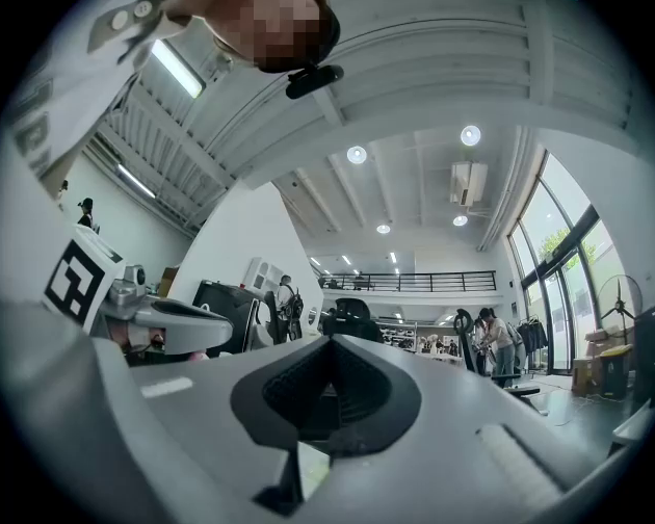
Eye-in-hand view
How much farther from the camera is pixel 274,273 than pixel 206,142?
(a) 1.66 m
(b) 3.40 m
(a) 1.66 m
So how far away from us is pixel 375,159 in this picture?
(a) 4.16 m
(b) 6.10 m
(a) 4.16 m
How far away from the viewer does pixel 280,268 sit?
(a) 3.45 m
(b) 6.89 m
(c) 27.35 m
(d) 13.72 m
(a) 3.45 m
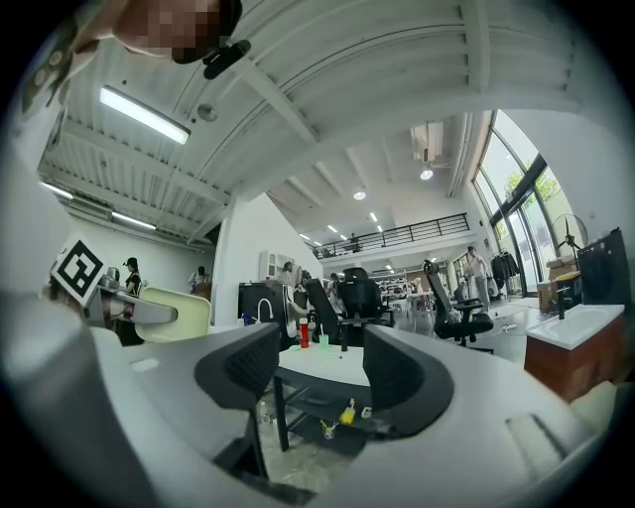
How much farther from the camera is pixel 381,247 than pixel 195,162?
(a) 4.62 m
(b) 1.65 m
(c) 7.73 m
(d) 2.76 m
(a) 4.62 m
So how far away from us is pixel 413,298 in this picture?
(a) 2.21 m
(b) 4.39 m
(a) 2.21 m
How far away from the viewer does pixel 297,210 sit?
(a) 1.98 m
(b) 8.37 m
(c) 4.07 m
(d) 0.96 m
(b) 8.37 m
